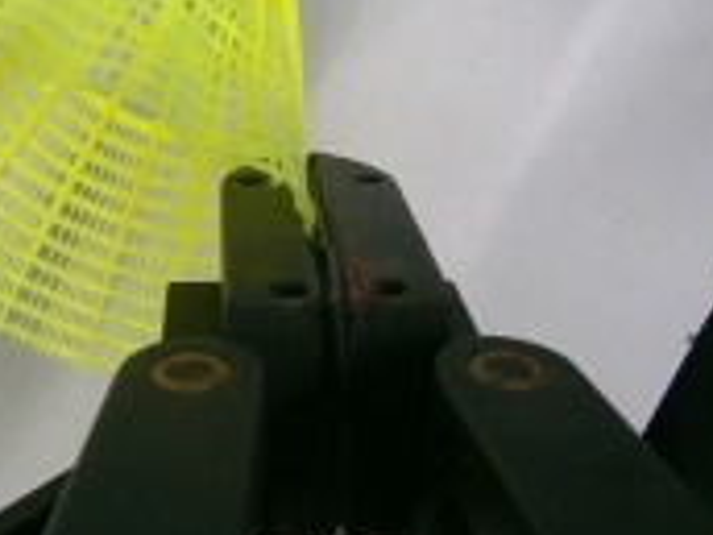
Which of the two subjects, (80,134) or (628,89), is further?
(628,89)

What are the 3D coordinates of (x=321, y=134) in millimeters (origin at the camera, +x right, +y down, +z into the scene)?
(-7, -24, 165)

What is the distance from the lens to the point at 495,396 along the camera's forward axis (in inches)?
3.03

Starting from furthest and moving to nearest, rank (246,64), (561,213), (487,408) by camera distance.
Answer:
(561,213) > (246,64) > (487,408)

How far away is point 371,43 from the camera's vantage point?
6.52 inches

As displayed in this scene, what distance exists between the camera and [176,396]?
2.89 inches

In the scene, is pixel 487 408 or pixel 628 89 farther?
pixel 628 89

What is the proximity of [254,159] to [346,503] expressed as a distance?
4.7cm

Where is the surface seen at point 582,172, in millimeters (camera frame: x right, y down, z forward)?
(43, -18, 182)

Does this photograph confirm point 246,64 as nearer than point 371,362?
No

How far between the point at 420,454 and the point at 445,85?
0.319 ft

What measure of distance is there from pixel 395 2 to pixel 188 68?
0.067m

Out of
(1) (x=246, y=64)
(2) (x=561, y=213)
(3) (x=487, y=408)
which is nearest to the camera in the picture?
(3) (x=487, y=408)

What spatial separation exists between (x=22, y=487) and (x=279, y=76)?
0.312 ft

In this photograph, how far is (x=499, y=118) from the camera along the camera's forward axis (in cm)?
17.5

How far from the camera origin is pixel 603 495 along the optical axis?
66mm

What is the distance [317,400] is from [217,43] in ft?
0.147

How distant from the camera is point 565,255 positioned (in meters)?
0.183

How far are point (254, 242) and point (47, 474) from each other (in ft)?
0.283

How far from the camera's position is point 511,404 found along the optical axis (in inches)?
3.00

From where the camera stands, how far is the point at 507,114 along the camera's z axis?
6.90 inches

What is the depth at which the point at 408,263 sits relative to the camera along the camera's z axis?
95 mm

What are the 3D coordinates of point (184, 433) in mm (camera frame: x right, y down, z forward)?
(-14, 13, 69)
